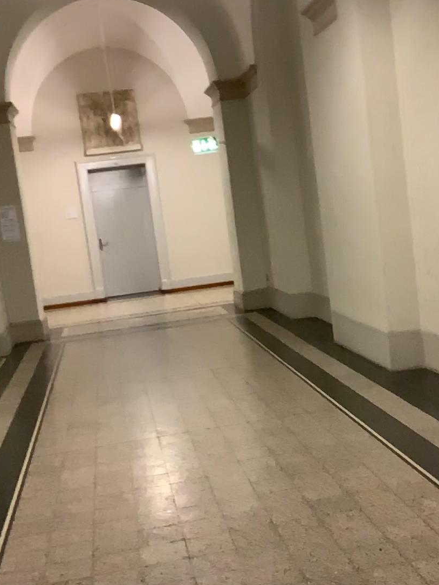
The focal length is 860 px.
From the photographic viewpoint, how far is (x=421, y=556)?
10.8 feet

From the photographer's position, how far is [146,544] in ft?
12.3

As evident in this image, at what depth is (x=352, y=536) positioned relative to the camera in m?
3.57

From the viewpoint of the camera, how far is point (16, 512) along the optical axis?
434 cm

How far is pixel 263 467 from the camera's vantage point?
4.62 meters
